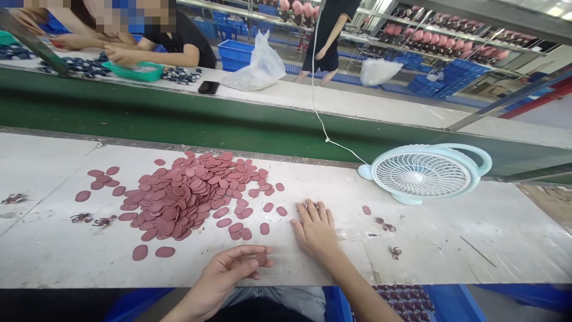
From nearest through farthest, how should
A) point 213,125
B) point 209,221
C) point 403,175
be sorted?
point 209,221 → point 403,175 → point 213,125

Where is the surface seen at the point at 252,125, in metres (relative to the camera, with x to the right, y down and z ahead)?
(-0.131, -0.227, 0.610)

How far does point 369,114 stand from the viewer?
2.693 ft

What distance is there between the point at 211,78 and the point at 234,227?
0.982 m

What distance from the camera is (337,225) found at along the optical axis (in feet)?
1.277

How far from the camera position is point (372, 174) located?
0.479 metres

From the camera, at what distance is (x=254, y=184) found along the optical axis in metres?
0.423

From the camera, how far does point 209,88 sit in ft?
3.266

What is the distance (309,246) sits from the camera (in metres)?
0.315

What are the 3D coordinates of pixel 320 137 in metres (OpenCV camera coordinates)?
(0.171, -0.157, 0.625)

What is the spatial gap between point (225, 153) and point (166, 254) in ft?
1.178

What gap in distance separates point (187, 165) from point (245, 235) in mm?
312

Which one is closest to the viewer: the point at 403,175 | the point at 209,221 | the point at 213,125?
the point at 209,221

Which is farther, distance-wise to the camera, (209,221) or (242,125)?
(242,125)

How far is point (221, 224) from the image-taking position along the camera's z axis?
35.0 centimetres

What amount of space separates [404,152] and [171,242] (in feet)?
2.142

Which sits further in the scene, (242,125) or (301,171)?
(242,125)

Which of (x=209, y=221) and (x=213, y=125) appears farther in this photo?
(x=213, y=125)

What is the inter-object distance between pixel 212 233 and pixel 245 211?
0.314ft

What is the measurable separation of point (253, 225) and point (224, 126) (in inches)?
19.37

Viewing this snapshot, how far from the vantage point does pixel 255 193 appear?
0.411 meters

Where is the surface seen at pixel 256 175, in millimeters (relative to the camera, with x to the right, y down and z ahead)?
(-80, 45, 442)

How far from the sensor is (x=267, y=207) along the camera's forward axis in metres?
0.391
